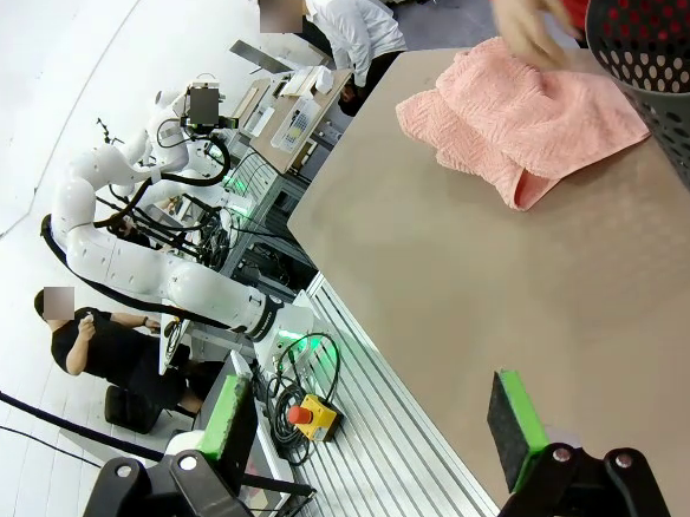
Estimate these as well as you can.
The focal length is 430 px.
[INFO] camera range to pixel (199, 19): 3349 mm
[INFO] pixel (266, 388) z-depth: 1110 mm
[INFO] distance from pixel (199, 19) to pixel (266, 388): 3578 mm
